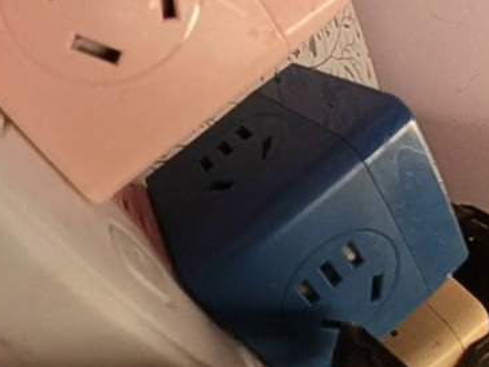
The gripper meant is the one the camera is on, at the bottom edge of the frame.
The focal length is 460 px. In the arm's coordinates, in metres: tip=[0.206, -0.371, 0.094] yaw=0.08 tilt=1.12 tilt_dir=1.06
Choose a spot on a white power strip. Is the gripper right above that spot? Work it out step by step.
White power strip: pixel (32, 285)
Going straight down, the gripper lands at: (178, 353)
Gap right in the image ≈ -0.048 m
Gap up in the image ≈ 0.013 m
Image right, in the arm's axes = (cos(yaw), sin(yaw)) = (cos(0.08), sin(0.08)) = (0.997, 0.080)
Image up, in the arm's axes = (-sin(yaw), cos(yaw)) = (-0.080, 0.997)
Move = gap right × image right + gap up × image up = -0.048 × (0.997, 0.080) + 0.013 × (-0.080, 0.997) = (-0.049, 0.009) m
Target = tip + move = (0.206, -0.371) + (-0.049, 0.009) = (0.157, -0.362) m
Length of the move = √((-0.049)² + 0.009²) = 0.050 m
Lined up (within 0.02 m)? 0.050 ≥ 0.02, so no
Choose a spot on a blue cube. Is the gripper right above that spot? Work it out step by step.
Blue cube: pixel (306, 218)
Going straight down, the gripper lands at: (178, 353)
Gap right in the image ≈ 0.002 m
Gap up in the image ≈ 0.027 m
Image right, in the arm's axes = (cos(yaw), sin(yaw)) = (cos(0.08), sin(0.08)) = (0.997, 0.080)
Image up, in the arm's axes = (-sin(yaw), cos(yaw)) = (-0.080, 0.997)
Move = gap right × image right + gap up × image up = 0.002 × (0.997, 0.080) + 0.027 × (-0.080, 0.997) = (0.000, 0.027) m
Target = tip + move = (0.206, -0.371) + (0.000, 0.027) = (0.206, -0.344) m
Length of the move = √(0.000² + 0.027²) = 0.027 m
Lined up (within 0.02 m)? 0.027 ≥ 0.02, so no
